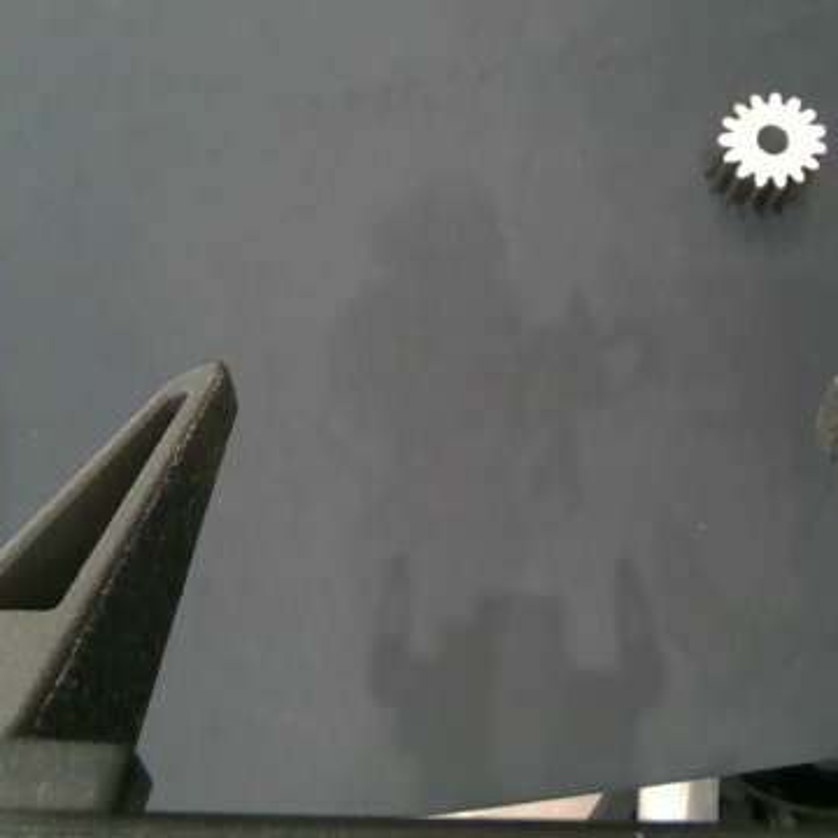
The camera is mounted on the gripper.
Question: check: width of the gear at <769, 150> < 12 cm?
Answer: Yes

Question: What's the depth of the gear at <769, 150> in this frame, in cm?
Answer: 37.7 cm

